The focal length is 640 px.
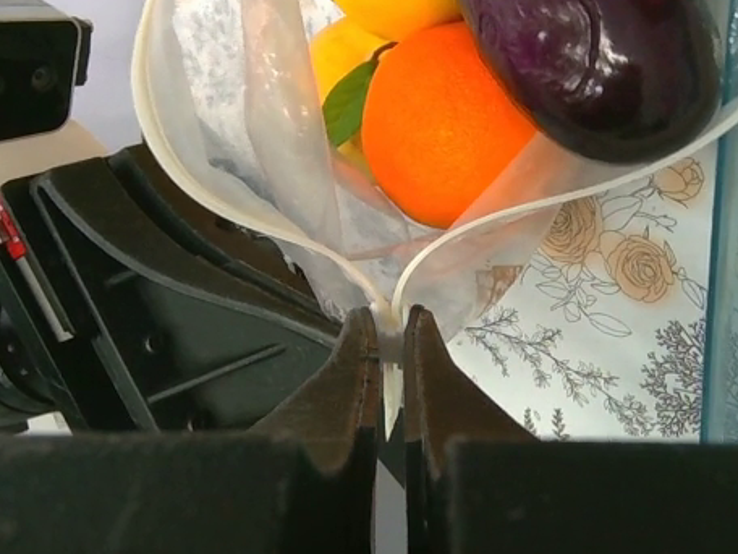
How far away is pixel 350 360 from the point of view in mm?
108

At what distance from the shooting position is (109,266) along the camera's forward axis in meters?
0.20

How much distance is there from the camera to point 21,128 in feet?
0.69

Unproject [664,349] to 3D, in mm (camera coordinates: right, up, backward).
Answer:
(117, -28, -246)

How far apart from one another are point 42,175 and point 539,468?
192 millimetres

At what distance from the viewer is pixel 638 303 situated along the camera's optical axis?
25.0 cm

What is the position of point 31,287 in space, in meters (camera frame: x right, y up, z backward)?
(-0.102, -0.003, -0.197)

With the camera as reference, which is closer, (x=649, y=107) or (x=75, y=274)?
(x=649, y=107)

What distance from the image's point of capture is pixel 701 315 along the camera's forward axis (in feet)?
0.75

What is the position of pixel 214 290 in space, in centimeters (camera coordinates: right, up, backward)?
(-4.4, -0.4, -18.7)

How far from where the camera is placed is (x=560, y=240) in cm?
27.5

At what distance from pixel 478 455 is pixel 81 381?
0.640 ft

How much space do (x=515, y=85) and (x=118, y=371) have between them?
14.3 centimetres

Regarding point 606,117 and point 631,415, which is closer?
point 606,117

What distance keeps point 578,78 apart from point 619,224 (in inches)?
5.19

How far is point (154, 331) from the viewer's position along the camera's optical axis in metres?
0.20

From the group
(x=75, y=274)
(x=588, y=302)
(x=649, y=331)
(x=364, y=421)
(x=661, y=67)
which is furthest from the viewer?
(x=588, y=302)

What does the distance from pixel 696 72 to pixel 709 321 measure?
0.13 meters

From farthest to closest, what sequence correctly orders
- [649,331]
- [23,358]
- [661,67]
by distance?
[649,331] > [23,358] > [661,67]

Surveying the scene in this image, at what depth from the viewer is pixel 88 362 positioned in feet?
0.67

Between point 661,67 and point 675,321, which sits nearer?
point 661,67

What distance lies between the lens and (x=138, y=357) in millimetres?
199

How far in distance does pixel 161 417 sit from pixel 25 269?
0.197 feet
